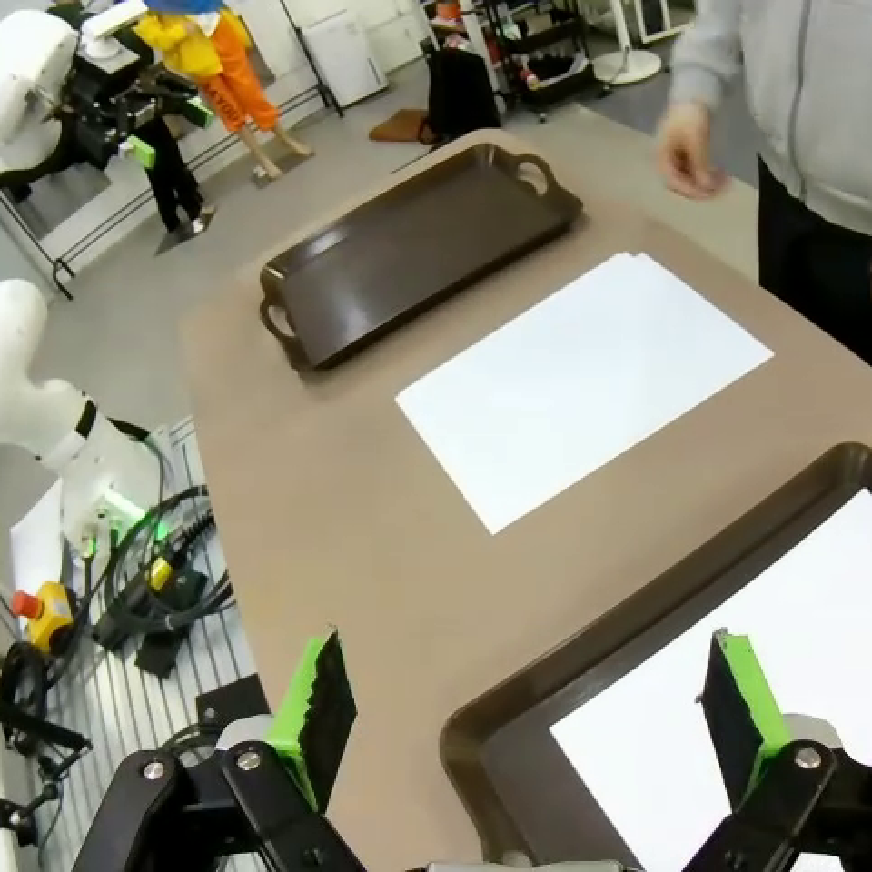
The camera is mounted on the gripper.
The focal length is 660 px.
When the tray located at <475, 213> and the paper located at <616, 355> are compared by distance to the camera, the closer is the paper.
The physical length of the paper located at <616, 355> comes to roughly three hundred seven millimetres.
